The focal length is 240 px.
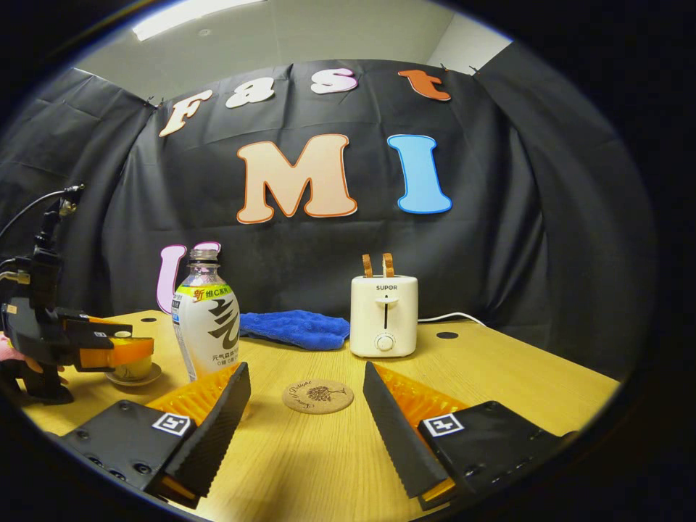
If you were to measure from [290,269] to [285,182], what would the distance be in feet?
0.99

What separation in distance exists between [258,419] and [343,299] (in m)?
0.47

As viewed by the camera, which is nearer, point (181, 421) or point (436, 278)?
point (181, 421)

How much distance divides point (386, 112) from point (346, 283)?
652 mm

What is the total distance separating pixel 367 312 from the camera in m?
0.39

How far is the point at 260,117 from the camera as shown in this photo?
2.210 feet

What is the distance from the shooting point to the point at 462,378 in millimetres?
278

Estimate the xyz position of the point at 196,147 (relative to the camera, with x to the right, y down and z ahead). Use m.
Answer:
(-0.593, -0.540, 0.690)

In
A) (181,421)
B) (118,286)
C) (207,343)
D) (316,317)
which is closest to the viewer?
(181,421)

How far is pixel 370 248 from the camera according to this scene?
0.63 meters

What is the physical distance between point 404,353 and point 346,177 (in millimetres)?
536

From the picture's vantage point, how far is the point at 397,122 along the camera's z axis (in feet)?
2.04

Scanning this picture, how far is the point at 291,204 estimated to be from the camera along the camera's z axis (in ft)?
2.12

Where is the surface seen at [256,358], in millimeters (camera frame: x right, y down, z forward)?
(-168, 211, 380)

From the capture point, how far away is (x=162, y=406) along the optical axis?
5.9cm

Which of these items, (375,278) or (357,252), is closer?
(375,278)

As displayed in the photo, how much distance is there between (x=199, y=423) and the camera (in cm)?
5.7
